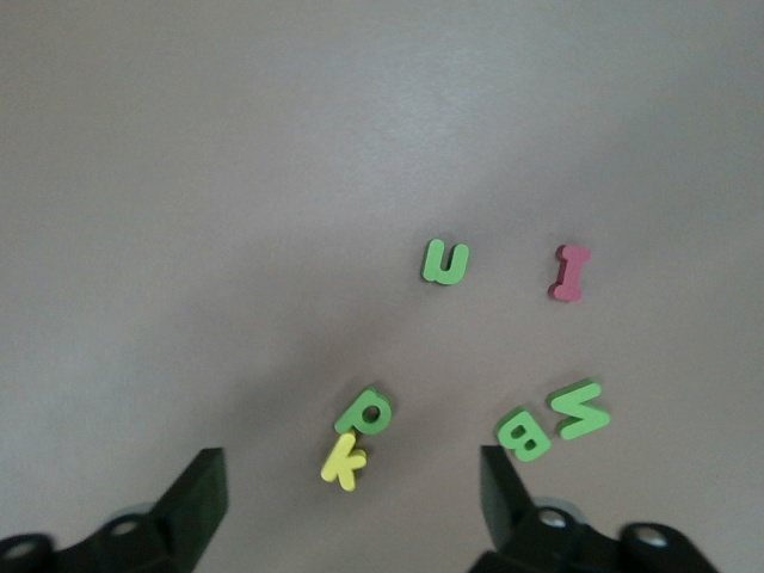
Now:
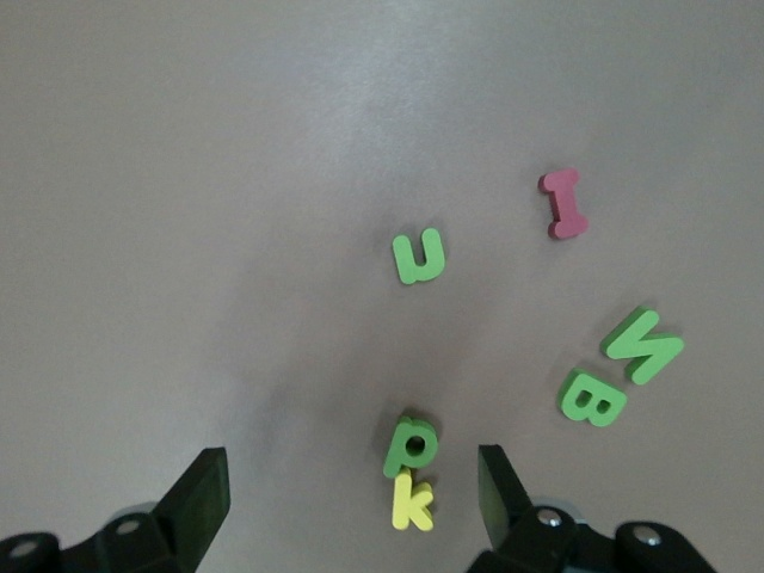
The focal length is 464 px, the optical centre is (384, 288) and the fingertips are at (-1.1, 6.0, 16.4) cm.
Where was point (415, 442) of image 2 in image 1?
[371, 412]
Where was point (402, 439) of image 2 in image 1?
[362, 405]
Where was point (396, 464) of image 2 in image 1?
[348, 424]
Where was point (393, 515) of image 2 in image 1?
[324, 466]
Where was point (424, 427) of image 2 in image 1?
[385, 402]
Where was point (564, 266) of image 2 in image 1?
[548, 321]
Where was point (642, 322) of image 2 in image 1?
[586, 391]
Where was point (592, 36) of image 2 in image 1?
[640, 159]
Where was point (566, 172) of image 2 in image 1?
[581, 250]
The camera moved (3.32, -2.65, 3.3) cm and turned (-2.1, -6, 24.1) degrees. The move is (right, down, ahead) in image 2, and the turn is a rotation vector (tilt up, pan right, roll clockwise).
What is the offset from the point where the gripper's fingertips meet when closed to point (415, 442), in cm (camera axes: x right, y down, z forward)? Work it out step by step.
Same point in image 1: (371, 412)
Lens distortion: small
With the camera's turn undone = (371, 412) rotated by (2.1, 6, -24.1) degrees = (466, 380)
Shift in y = 380 - 442 = -62 px
Pixels from centre = 380 - 288 = 92 px
Depth = (focal length * move down - pixels from centre * move ahead) / shift = (464 * (-2.65) - 92 * 3.3) / (-62) = (-1229.6 - 303.6) / (-62) = -1533.2 / (-62) = 24.7 cm
Right of the camera = (x - centre x) * depth / focal length = (415 - 384) * 24.7 / 464 = 1.7 cm
Down from the camera = (y - centre y) * depth / focal length = (442 - 288) * 24.7 / 464 = 8.2 cm
From the fingertips = (right, down, depth) - fingertips = (1.7, 8.2, 24.7) - (-1.1, 6.0, 16.4) = (2.8, 2.2, 8.3) cm
Between the fingers? no
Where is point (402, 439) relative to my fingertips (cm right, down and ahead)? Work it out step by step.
Same point in image 1: (362, 405)
Lens distortion: small
With the camera's turn undone = (362, 405) rotated by (2.1, 6, -24.1) degrees = (455, 377)
Shift in y = 377 - 439 = -62 px
Pixels from centre = 377 - 288 = 89 px
Depth = (focal length * move down - pixels from centre * move ahead) / shift = (464 * (-2.65) - 89 * 3.3) / (-62) = (-1229.6 - 293.7) / (-62) = -1523.3 / (-62) = 24.6 cm
Right of the camera = (x - centre x) * depth / focal length = (402 - 384) * 24.6 / 464 = 1.0 cm
Down from the camera = (y - centre y) * depth / focal length = (439 - 288) * 24.6 / 464 = 8.0 cm
From the fingertips = (right, down, depth) - fingertips = (1.0, 8.0, 24.6) - (-1.1, 6.0, 16.4) = (2.1, 2.0, 8.2) cm
Between the fingers? no
